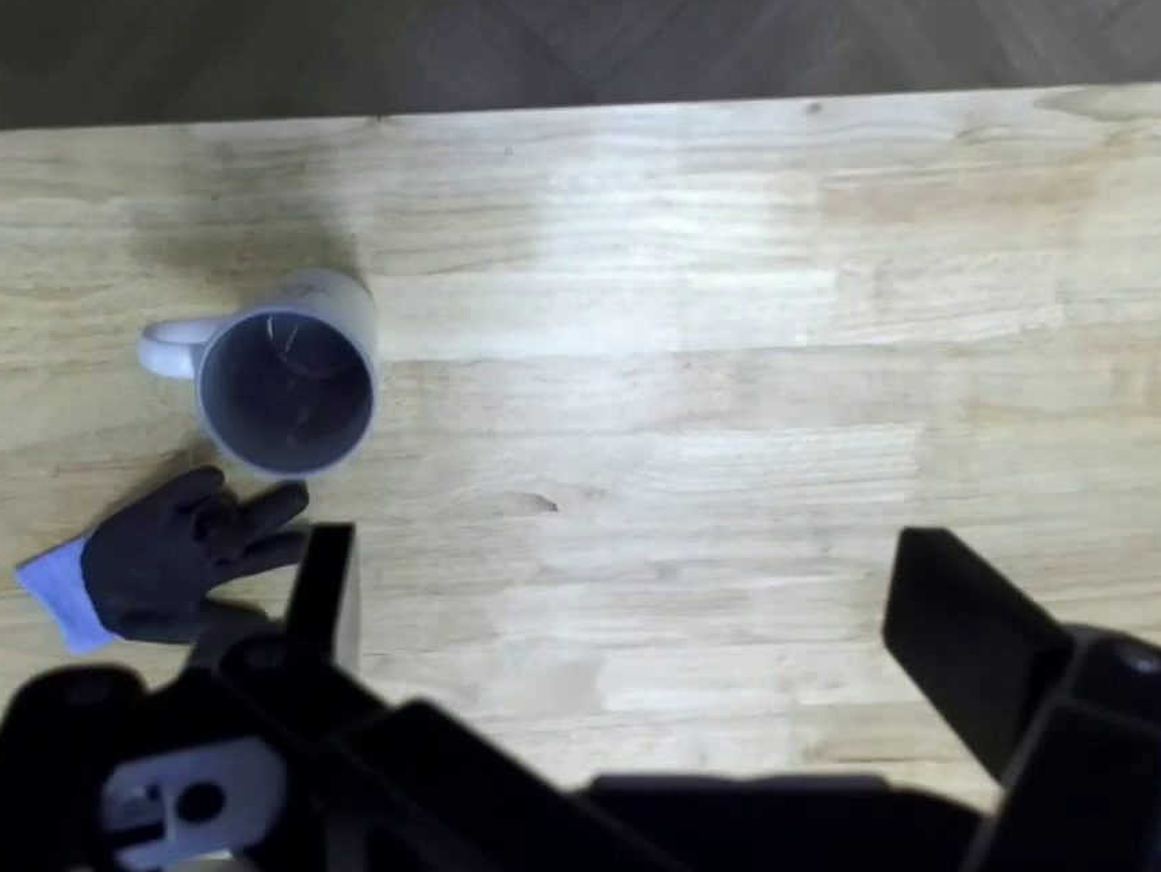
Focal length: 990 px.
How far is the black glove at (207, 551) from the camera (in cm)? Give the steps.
Physical size ≈ 12.5 cm
Opposite edges: (86, 586), (276, 532)
Size in pixels = √((276 - 86)² + (586 - 532)²) = 198 px
Depth = focal length × physical size / size in pixels = 990 × 12.5 / 198 = 62.5 cm
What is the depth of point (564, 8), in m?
1.14
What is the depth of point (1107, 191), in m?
0.54
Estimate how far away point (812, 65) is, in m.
1.16
